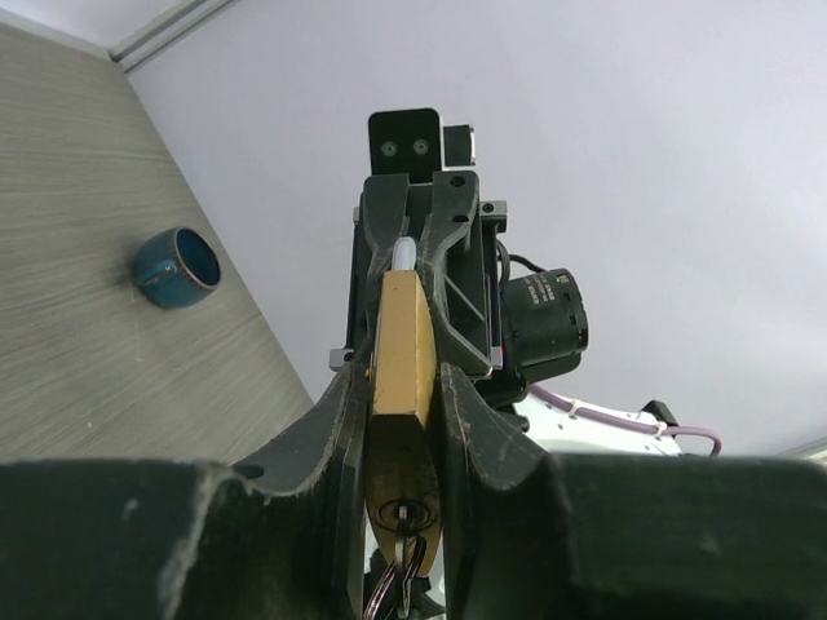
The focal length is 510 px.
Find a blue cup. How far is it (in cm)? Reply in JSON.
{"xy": [176, 270], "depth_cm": 53.3}
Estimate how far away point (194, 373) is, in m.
0.575
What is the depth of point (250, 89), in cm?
74.4
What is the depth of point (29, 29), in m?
0.576
